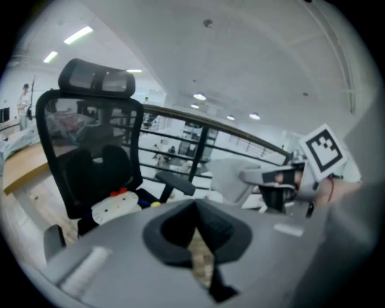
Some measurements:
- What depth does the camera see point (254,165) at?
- 17.5 cm
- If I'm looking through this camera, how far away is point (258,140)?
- 84.6 cm
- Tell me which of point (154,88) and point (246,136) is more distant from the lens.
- Point (154,88)
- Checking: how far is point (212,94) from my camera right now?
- 415.5 cm
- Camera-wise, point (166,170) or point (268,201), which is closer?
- Point (268,201)
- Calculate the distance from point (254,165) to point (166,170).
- 86.9 cm
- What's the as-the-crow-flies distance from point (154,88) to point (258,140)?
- 505.1 cm
